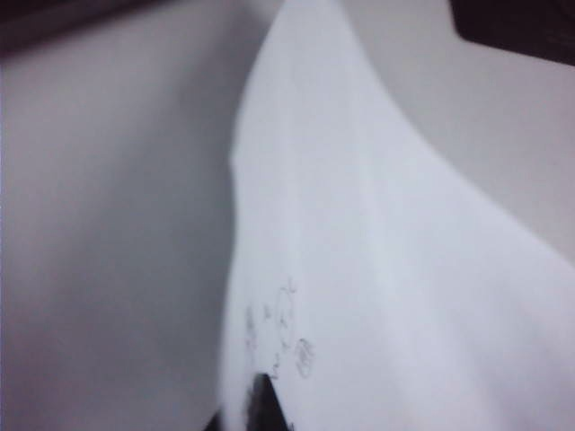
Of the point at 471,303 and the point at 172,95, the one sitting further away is the point at 471,303.
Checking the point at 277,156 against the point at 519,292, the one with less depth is the point at 277,156.
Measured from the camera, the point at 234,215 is 19.2cm away.
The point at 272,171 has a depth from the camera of 20.5cm.
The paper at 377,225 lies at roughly 22.1cm from the camera.
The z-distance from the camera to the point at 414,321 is 21.5cm.
